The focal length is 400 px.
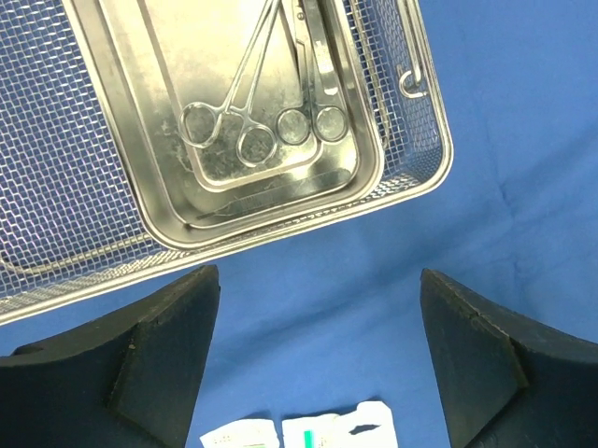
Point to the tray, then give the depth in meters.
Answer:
[144,188], 0.267 meters

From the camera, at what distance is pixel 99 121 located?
0.965 ft

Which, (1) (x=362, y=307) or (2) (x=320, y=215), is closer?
(2) (x=320, y=215)

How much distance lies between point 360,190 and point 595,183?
0.208 metres

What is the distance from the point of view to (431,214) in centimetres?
31.1

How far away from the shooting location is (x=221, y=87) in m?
0.291

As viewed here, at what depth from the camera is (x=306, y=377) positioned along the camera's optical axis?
32.7cm

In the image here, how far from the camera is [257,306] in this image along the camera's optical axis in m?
0.318

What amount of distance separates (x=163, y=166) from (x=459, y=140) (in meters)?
0.223

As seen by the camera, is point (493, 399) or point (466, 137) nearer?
point (493, 399)

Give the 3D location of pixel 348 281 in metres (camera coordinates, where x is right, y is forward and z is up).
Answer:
(0.039, 0.317, -0.045)

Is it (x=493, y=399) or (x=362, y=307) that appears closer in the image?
(x=493, y=399)

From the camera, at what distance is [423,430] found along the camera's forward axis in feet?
1.108

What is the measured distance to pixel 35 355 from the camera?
0.070m

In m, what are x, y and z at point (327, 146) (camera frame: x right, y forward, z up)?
(0.022, 0.299, 0.058)

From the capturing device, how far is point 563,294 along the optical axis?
0.324 metres

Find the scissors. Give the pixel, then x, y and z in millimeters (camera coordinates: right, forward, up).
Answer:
(248, 109), at (-36, 291, 82)

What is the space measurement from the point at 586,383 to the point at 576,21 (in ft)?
1.133

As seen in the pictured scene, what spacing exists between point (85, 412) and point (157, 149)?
251mm
